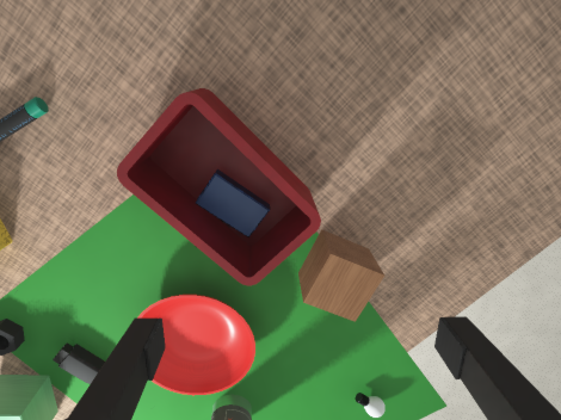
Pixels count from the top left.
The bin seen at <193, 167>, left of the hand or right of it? The answer is left.
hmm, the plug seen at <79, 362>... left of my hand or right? For the plug seen at <79, 362>, it's left.
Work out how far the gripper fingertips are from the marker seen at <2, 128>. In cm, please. 32.8 centimeters, roughly.
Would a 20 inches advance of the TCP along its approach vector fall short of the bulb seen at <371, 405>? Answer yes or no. No
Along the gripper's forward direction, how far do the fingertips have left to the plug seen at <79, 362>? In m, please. Around 0.235 meters forward.
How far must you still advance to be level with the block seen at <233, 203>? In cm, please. Looks like 22.6 centimeters.
